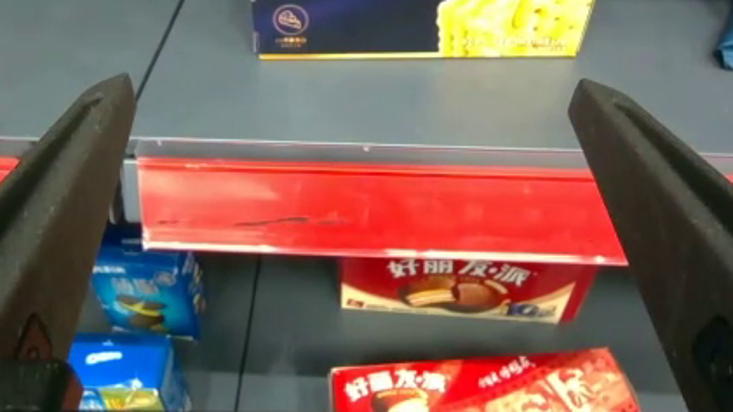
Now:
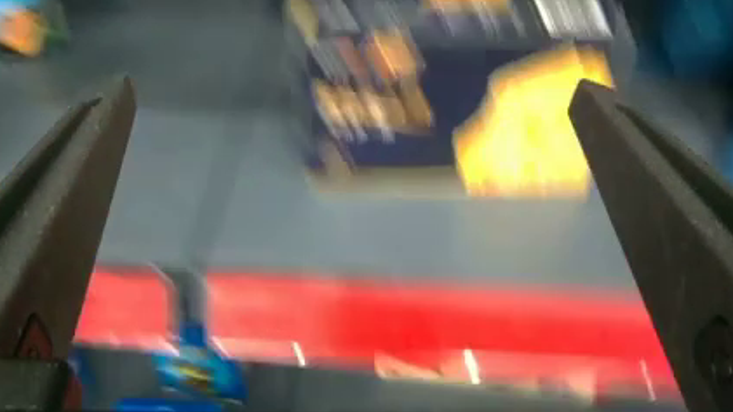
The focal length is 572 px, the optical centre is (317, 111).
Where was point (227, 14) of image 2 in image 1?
out of view
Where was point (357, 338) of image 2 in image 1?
[320, 230]
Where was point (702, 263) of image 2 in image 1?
on the gripper
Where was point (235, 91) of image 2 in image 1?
out of view
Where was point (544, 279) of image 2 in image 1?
[543, 148]
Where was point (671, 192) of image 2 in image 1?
on the gripper
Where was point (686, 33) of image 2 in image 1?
out of view
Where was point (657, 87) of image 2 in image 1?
out of view
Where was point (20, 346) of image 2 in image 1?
on the gripper
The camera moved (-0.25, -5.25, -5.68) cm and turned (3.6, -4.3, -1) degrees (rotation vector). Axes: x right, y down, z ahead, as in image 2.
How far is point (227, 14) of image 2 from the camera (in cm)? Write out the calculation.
Same point in image 1: out of view, so can't triangulate
Depth ~ 52.2 cm
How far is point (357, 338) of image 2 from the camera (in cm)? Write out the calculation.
Same point in image 1: (320, 230)
Lens distortion: small
Corrected for the turn = (320, 230) rotated by (-3.6, 4.3, 1) degrees = (361, 269)
Shift in y = 269 - 338 = -69 px
Pixels from centre = 269 - 111 = 158 px
Depth = (focal length * move down - pixels from centre * move ahead) / shift = (572 * (-5.25) - 158 * (-5.68)) / (-69) = (-3003 - (-897.44)) / (-69) = -2105.56 / (-69) = 30.5 cm
